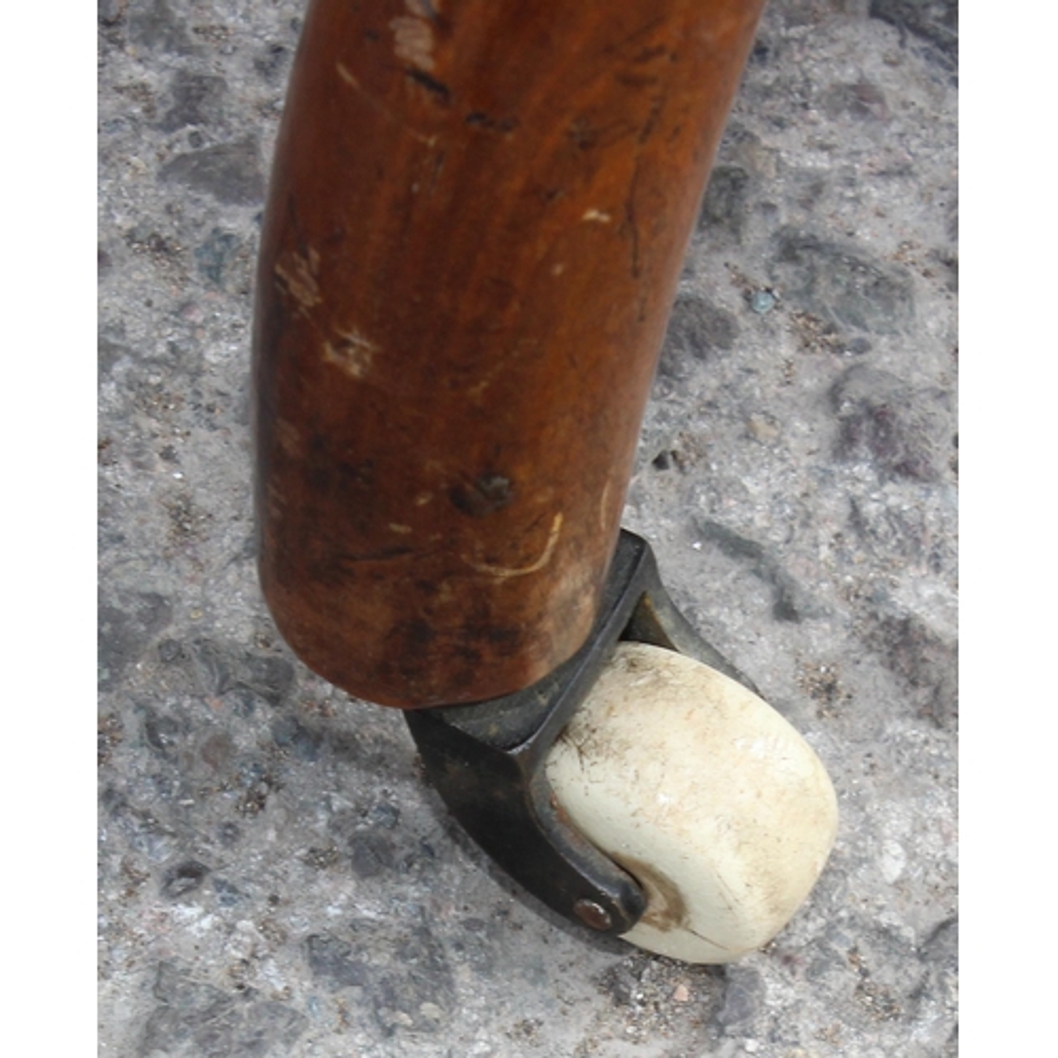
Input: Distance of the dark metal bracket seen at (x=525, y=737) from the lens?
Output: 26.2cm
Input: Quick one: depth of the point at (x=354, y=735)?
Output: 29.7cm
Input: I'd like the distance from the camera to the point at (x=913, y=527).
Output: 32.4cm
